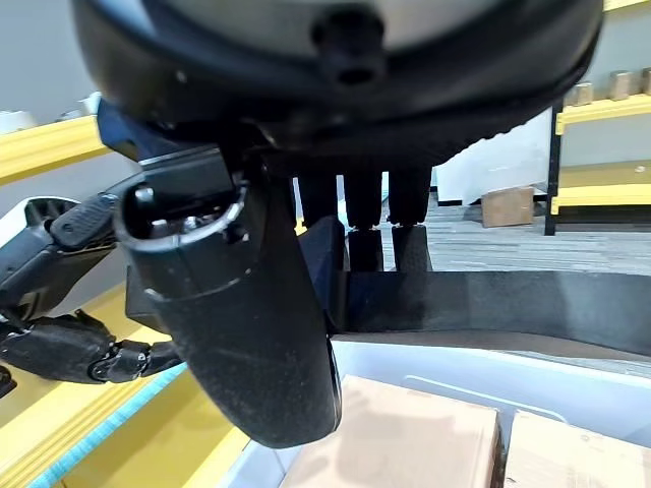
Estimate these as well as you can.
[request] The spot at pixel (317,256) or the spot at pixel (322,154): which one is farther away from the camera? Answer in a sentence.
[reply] I think the spot at pixel (317,256).
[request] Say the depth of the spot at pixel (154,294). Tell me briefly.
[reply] About 2.4 in.
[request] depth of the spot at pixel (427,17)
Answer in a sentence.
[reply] That's 1.7 in.
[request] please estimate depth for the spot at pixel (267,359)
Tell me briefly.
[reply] 2.8 in, roughly.
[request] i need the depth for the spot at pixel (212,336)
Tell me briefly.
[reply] Roughly 2.6 in.
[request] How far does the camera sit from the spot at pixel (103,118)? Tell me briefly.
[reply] Approximately 2.7 in.
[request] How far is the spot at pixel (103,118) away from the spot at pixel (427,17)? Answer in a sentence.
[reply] That's roughly 2.7 in.
